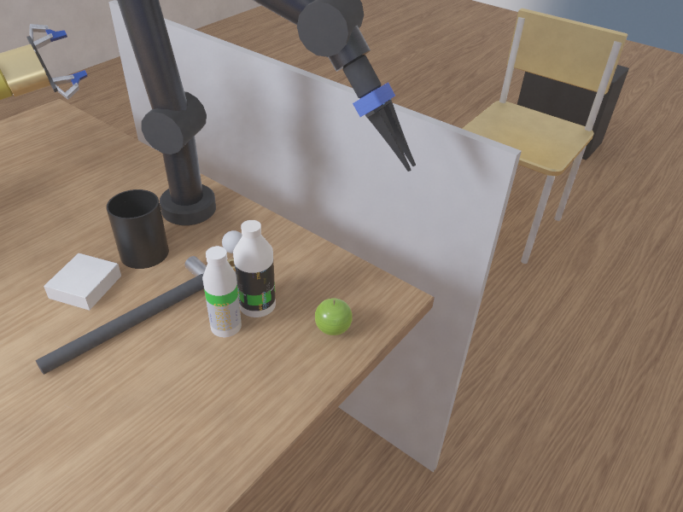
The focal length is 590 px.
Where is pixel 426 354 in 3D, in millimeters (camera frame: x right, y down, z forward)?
(213, 247, 1476)

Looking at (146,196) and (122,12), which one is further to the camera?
(146,196)

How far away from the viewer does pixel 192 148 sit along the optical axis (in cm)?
109.6

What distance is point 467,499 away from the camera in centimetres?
167.5

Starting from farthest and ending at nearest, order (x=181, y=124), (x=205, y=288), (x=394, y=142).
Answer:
(x=181, y=124) > (x=394, y=142) > (x=205, y=288)

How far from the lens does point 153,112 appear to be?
3.343 ft

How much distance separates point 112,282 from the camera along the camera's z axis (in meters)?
1.029

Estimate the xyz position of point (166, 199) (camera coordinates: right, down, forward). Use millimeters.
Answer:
(-347, -113, 1173)

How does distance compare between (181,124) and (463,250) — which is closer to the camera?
(181,124)

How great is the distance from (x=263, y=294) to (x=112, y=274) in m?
0.280

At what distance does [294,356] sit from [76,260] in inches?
16.97

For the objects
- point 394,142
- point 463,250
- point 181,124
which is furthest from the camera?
point 463,250

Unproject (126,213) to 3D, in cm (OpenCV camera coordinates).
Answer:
(-39.3, -7.7, 107.9)

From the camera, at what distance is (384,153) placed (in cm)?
122.5

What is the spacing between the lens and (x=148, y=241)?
1036 mm

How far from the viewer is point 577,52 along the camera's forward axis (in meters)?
2.282

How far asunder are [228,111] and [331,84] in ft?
1.195

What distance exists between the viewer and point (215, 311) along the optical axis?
91.5cm

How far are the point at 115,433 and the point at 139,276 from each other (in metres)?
0.322

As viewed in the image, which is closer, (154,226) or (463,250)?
(154,226)

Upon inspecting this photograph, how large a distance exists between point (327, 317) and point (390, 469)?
0.983m

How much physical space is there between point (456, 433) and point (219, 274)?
1223 mm

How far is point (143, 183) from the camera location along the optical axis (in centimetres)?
127.5
